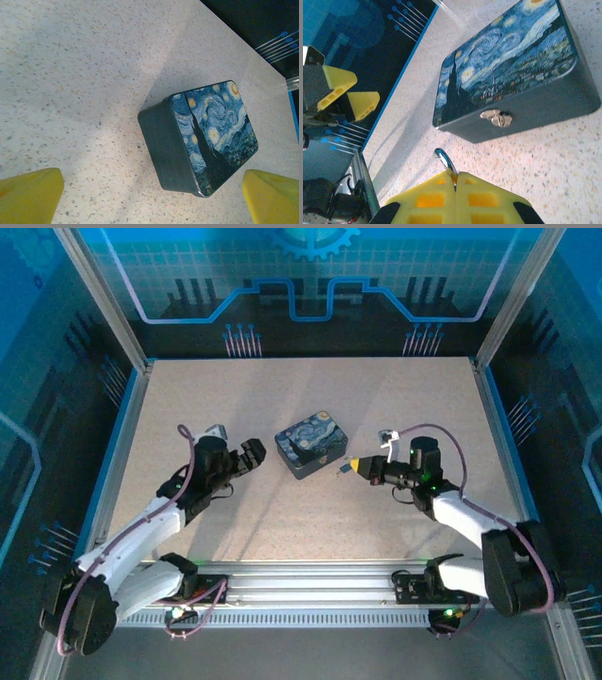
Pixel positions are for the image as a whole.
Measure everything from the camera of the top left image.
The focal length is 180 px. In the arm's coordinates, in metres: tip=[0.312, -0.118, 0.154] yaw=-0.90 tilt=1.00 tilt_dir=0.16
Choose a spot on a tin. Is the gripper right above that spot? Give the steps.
Tin: at (210, 135)
Where the gripper would land: (75, 177)
Offset right in the image ≈ 0.144 m
Offset up in the image ≈ 0.054 m
Image right, in the arm's axes = (cos(yaw), sin(yaw)) = (cos(-0.90), sin(-0.90)) = (0.622, -0.783)
Image up, in the arm's axes = (-sin(yaw), cos(yaw)) = (0.783, 0.622)
Move = offset right × image right + offset up × image up = 0.144 × (0.622, -0.783) + 0.054 × (0.783, 0.622) = (0.132, -0.079) m
Goal = tip + move = (0.312, -0.118) + (0.132, -0.079) = (0.444, -0.197) m
Length of the move = √(0.132² + (-0.079)²) = 0.154 m
Lined up (within 0.02 m)? 0.154 ≥ 0.02, so no
